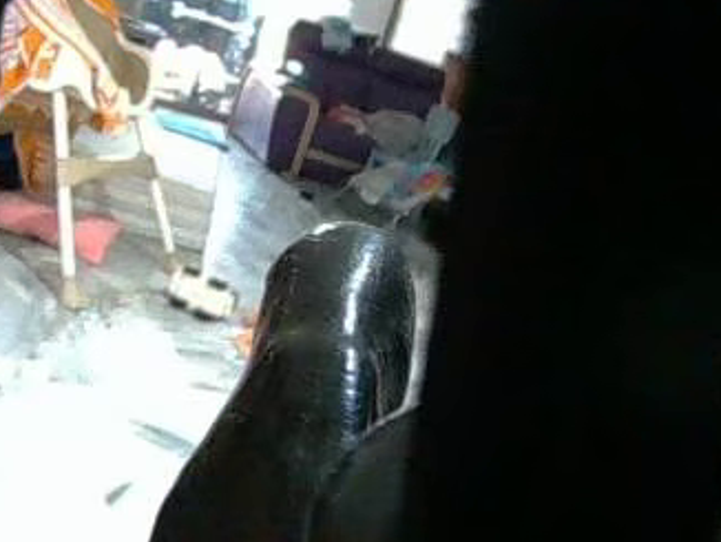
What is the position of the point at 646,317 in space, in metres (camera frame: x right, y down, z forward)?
(0.018, 0.003, 0.056)

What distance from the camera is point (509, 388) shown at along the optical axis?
0.058m

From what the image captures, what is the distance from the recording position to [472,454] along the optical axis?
6.0 cm

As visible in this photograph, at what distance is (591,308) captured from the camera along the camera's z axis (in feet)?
0.183

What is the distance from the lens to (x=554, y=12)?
0.053 meters

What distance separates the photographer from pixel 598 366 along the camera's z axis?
56 millimetres

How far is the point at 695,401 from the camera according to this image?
0.187 feet

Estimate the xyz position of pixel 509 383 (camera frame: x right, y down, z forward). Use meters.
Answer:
(0.010, 0.007, 0.058)

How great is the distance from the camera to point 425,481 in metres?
0.063

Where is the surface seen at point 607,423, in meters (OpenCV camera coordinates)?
(0.016, 0.010, 0.057)

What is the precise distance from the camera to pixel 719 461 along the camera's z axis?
58mm

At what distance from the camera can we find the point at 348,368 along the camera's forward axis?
8.0 cm
